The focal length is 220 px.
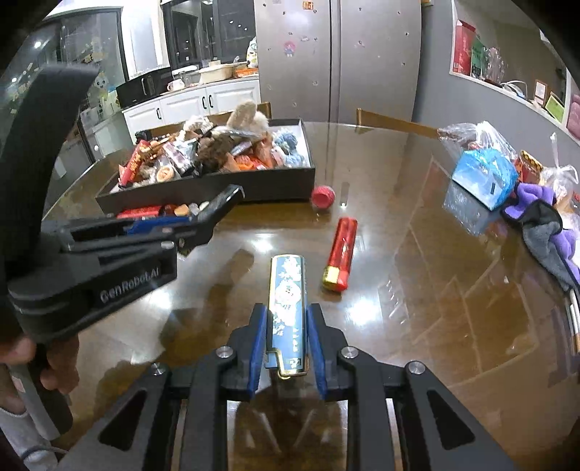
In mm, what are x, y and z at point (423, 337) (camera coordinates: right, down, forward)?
(110, 70, 143)

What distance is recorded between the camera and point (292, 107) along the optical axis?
1070 millimetres

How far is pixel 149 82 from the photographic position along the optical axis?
3.790 ft

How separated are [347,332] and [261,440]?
0.332 ft

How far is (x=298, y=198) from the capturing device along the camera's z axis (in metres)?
0.26

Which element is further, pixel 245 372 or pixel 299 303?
pixel 299 303

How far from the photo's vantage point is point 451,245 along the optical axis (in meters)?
0.20

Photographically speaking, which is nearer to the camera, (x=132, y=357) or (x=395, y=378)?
(x=395, y=378)

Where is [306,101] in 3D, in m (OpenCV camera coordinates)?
(0.112, -0.826, 1.036)

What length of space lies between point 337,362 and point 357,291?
0.11 metres

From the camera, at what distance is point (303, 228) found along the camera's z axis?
22.8 centimetres

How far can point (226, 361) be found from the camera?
0.233 ft

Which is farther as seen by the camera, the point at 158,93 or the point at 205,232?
the point at 158,93

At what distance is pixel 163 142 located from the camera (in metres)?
0.27

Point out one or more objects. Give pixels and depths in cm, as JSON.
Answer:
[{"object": "small red ridged cap", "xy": [323, 196], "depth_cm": 22.6}]

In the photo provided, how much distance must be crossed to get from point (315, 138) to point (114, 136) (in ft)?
7.28

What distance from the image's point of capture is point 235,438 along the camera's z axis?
105 mm

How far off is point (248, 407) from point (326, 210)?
0.21 meters
